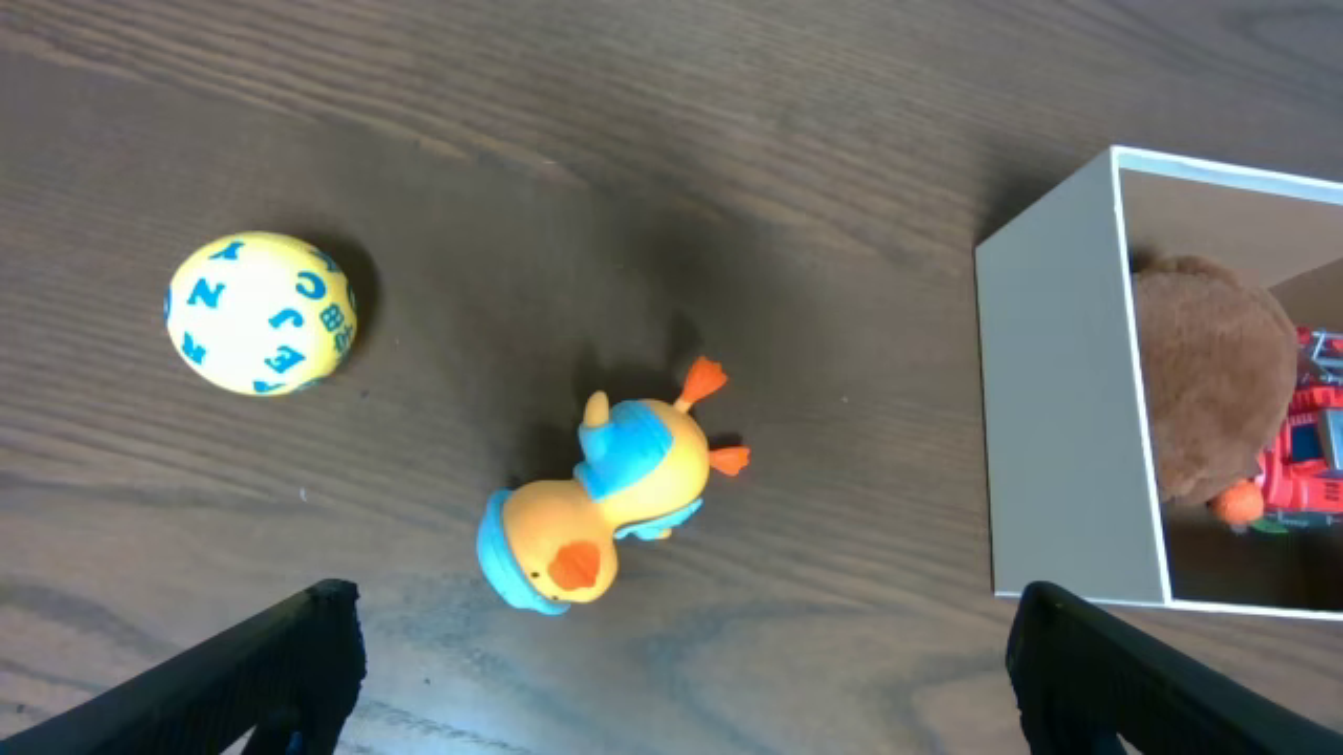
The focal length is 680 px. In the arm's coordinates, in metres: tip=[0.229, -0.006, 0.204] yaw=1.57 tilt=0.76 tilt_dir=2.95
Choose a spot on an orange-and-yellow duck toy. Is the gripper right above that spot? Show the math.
Orange-and-yellow duck toy: pixel (557, 523)
Spot straight below the gripper: (594, 593)
Gap right in the picture ≈ -0.015 m
Gap up in the picture ≈ 0.025 m
Picture right, in the arm's axes = (cos(yaw), sin(yaw)) = (cos(1.57), sin(1.57)) = (0.001, 1.000)
Picture up, in the arm's axes = (-sin(yaw), cos(yaw)) = (-1.000, 0.001)
Move = gap right * picture right + gap up * picture up = -0.015 * (0.001, 1.000) + 0.025 * (-1.000, 0.001) = (-0.025, -0.015) m
Goal = tip + move = (0.229, -0.006) + (-0.025, -0.015) = (0.204, -0.021) m
Distance to move = sqrt((-0.025)^2 + (-0.015)^2) = 0.029 m
Lined up (within 0.02 m)? 0.029 >= 0.02, so no
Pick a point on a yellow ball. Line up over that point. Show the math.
Yellow ball: pixel (259, 303)
Spot straight below the gripper: (594, 593)
Gap right in the picture ≈ -0.128 m
Gap up in the picture ≈ 0.100 m
Picture right, in the arm's axes = (cos(yaw), sin(yaw)) = (cos(1.57), sin(1.57)) = (0.001, 1.000)
Picture up, in the arm's axes = (-sin(yaw), cos(yaw)) = (-1.000, 0.001)
Move = gap right * picture right + gap up * picture up = -0.128 * (0.001, 1.000) + 0.100 * (-1.000, 0.001) = (-0.100, -0.128) m
Goal = tip + move = (0.229, -0.006) + (-0.100, -0.128) = (0.129, -0.134) m
Distance to move = sqrt((-0.100)^2 + (-0.128)^2) = 0.162 m
Already lined up (within 0.02 m)? 0.162 >= 0.02, so no
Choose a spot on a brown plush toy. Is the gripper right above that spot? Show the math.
Brown plush toy: pixel (1213, 326)
Spot straight below the gripper: (594, 593)
Gap right in the picture ≈ 0.259 m
Gap up in the picture ≈ 0.112 m
Picture right, in the arm's axes = (cos(yaw), sin(yaw)) = (cos(1.57), sin(1.57)) = (0.001, 1.000)
Picture up, in the arm's axes = (-sin(yaw), cos(yaw)) = (-1.000, 0.001)
Move = gap right * picture right + gap up * picture up = 0.259 * (0.001, 1.000) + 0.112 * (-1.000, 0.001) = (-0.112, 0.259) m
Goal = tip + move = (0.229, -0.006) + (-0.112, 0.259) = (0.117, 0.253) m
Distance to move = sqrt((-0.112)^2 + 0.259^2) = 0.282 m
Lined up (within 0.02 m)? 0.282 >= 0.02, so no
